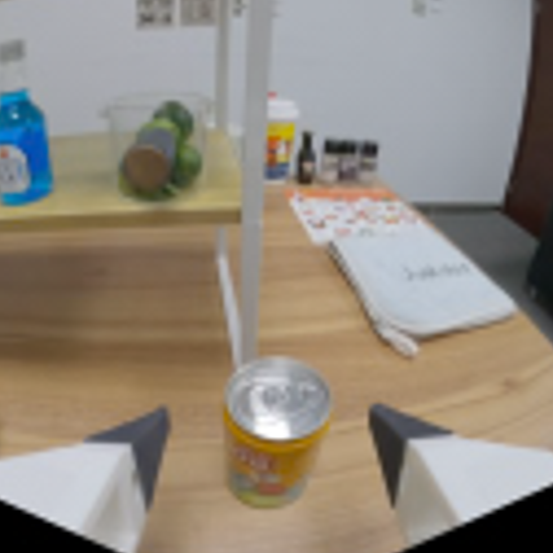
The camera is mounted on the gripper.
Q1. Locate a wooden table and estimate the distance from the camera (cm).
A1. 98,318, 35.1 cm

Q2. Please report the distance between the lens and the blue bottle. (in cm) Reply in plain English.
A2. The depth is 17.3 cm.

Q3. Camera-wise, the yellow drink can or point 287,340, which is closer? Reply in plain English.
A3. The yellow drink can is nearer the lens.

